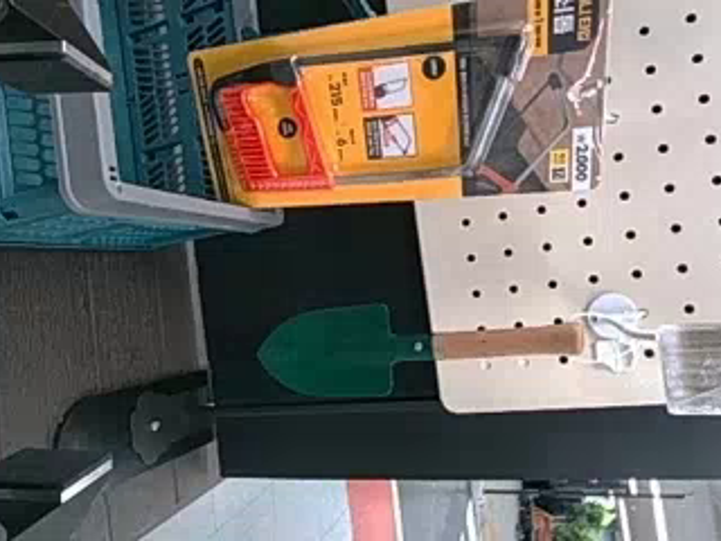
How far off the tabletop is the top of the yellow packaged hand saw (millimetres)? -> 374 mm
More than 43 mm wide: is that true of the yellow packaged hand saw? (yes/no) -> yes
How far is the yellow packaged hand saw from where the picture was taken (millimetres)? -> 331 mm
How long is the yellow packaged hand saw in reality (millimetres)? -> 204 mm
